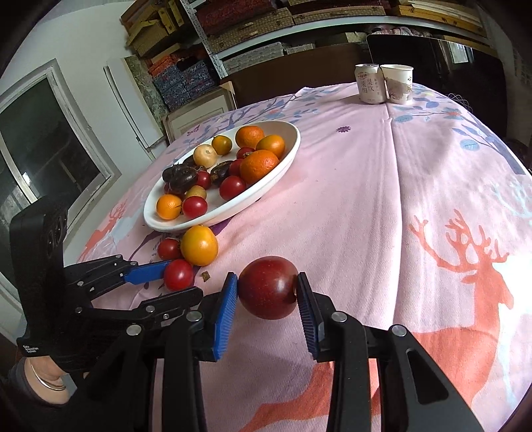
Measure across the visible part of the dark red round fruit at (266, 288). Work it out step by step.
Actual size ≈ 3.9 cm
Endpoints: (265, 319), (269, 255)
Size in the image = √((269 - 265)² + (319 - 255)²) = 64 px
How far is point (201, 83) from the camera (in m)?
1.174
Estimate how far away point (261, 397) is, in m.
0.097
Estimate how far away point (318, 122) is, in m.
0.345
